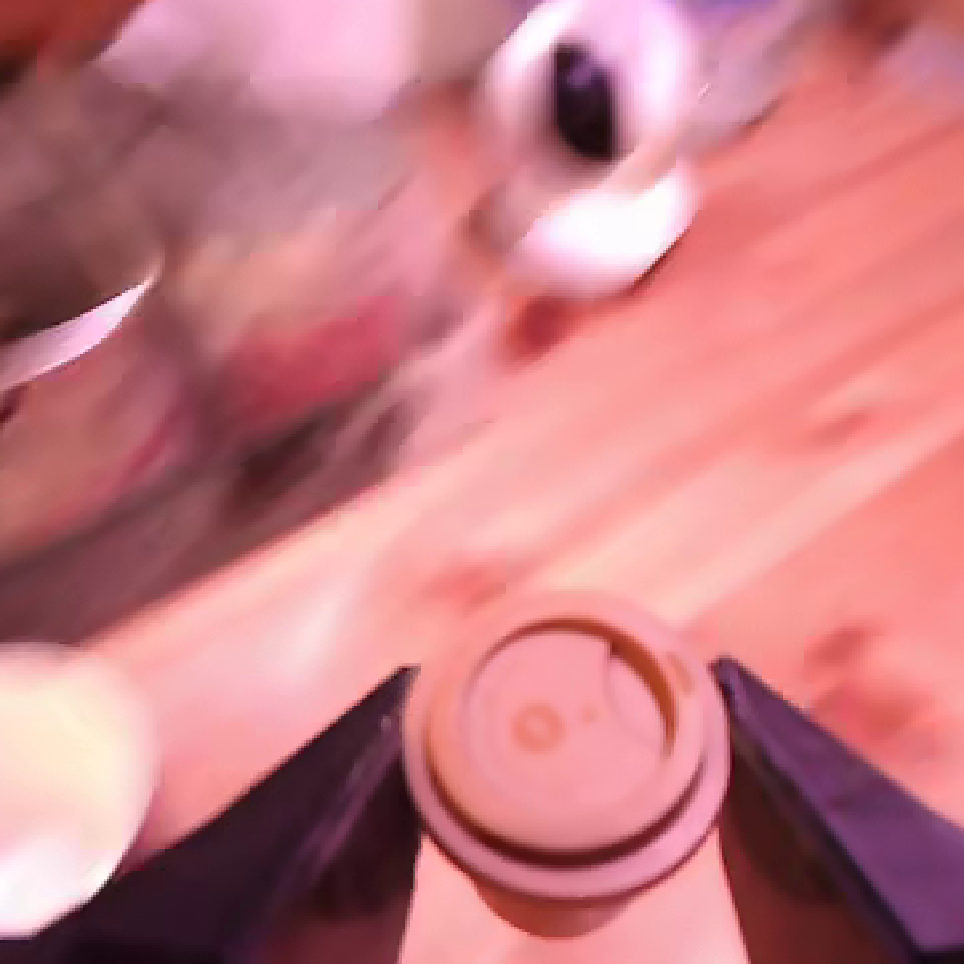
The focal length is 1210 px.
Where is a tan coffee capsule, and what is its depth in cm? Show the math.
Location: (563, 754)
Edge pixels: (445, 848), (696, 654)
Span in pixels = √((696 - 445)² + (848 - 654)²) = 317 px
Actual span ≈ 2.8 cm
Depth = focal length · actual span / span in pixels = 1210 · 2.8 / 317 = 10.7 cm
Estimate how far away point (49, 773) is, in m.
0.32
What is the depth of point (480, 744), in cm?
10.7
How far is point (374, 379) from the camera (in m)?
0.43
